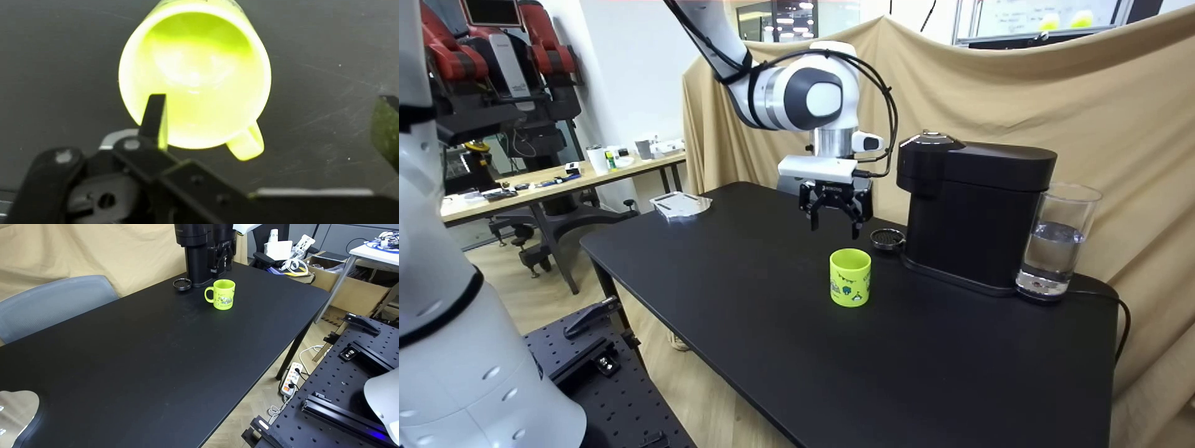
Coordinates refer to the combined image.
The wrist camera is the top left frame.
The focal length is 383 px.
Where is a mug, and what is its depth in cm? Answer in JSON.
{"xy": [199, 74], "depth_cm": 30.4}
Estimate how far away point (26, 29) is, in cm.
30.5
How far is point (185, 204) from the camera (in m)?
0.085
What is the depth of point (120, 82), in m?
0.214
